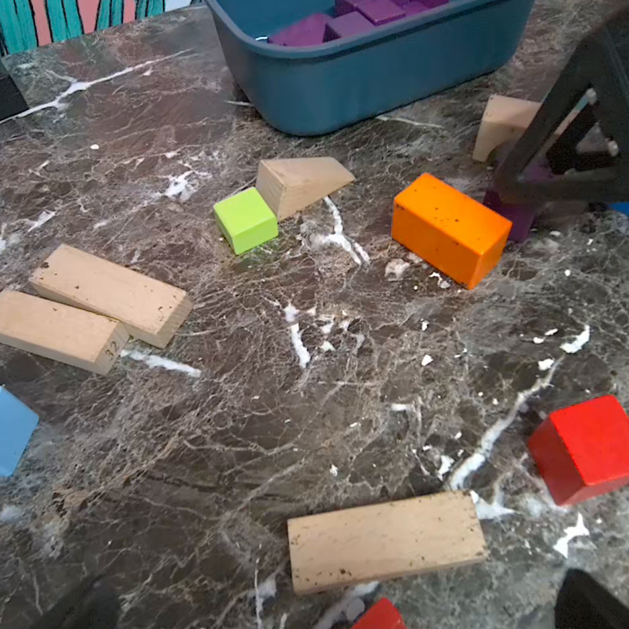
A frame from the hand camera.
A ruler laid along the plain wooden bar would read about 0.08 meters.
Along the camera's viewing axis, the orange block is 0.24 meters out.
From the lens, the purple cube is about 0.26 meters away.
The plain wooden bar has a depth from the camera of 0.18 meters.
